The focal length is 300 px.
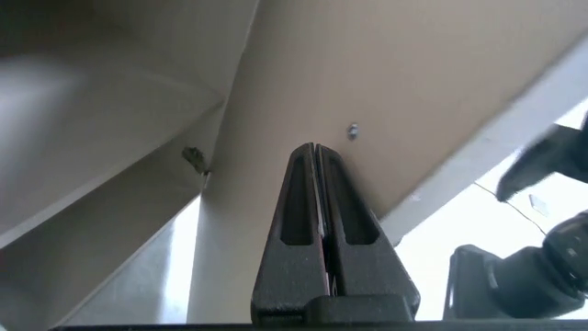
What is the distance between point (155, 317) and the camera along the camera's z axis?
617mm

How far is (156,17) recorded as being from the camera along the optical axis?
494 mm

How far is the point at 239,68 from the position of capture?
0.485 m

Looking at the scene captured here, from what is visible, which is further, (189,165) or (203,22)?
(189,165)

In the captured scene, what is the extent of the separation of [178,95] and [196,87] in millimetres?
39

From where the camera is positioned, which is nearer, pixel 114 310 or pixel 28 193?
pixel 28 193

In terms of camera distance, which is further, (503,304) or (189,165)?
(189,165)

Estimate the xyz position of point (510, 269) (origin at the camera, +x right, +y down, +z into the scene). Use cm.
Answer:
(25.6, 11.9, 35.0)

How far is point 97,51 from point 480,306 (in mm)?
648

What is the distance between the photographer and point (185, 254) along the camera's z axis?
70.4 cm

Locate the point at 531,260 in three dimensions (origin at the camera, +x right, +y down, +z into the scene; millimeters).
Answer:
(268, 103, 334)

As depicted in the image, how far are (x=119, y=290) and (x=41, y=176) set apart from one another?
0.386 m

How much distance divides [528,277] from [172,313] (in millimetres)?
633

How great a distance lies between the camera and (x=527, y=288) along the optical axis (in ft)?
1.078

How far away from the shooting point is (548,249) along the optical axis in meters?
0.324

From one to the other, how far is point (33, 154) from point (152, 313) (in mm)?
434

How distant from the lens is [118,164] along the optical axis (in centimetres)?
35.6

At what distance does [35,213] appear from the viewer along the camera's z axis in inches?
11.10

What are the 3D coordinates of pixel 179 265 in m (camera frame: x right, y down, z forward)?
(-0.260, 0.220, 0.688)

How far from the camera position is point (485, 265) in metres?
0.380

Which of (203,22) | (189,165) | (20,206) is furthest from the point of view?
(189,165)

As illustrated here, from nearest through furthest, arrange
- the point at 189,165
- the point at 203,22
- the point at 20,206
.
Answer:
1. the point at 20,206
2. the point at 203,22
3. the point at 189,165

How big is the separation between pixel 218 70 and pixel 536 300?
1.734 feet
